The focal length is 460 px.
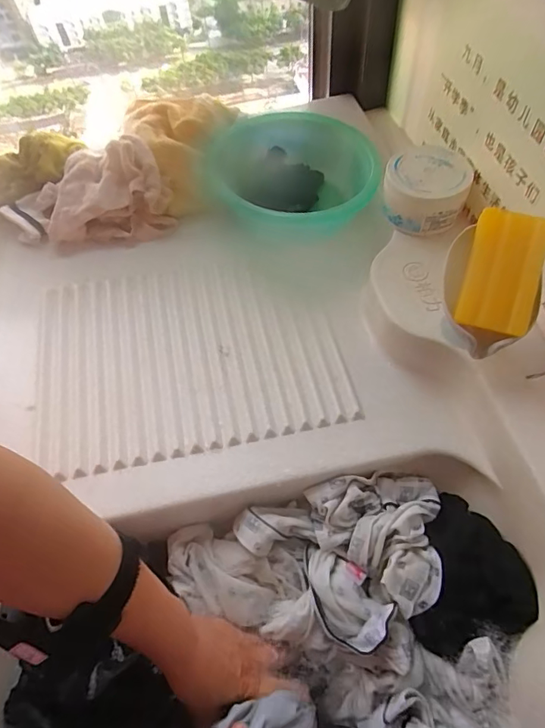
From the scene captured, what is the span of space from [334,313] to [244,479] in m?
0.220

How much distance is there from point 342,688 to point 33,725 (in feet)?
0.903

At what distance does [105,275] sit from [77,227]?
8.0 centimetres

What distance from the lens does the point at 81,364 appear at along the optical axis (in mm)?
532

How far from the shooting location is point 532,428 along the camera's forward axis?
0.427m

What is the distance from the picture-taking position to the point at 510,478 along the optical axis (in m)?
0.452

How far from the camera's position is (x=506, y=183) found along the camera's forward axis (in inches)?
18.59

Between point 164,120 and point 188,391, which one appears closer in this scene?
point 188,391

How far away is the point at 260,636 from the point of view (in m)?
0.453

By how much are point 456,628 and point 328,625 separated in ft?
0.381

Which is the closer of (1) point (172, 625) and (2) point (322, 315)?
(1) point (172, 625)

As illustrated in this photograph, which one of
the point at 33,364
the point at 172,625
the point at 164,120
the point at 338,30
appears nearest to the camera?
the point at 172,625

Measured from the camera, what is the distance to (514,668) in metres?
0.404

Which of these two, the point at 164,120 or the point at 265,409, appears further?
the point at 164,120

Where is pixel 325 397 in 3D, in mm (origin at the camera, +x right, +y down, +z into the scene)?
(57, 36, 499)

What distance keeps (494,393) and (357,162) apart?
415mm

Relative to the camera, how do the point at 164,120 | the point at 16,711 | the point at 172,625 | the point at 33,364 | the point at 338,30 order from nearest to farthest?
the point at 172,625 < the point at 16,711 < the point at 33,364 < the point at 164,120 < the point at 338,30

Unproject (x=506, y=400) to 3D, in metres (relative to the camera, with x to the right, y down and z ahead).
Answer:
(0.223, 0.035, 0.438)

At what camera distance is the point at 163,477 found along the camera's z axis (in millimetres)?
456

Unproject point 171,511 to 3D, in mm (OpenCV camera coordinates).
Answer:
(-100, 146, 456)

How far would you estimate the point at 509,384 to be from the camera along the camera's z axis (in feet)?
1.473

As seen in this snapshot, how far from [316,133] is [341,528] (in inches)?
21.52

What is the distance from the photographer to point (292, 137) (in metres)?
0.684
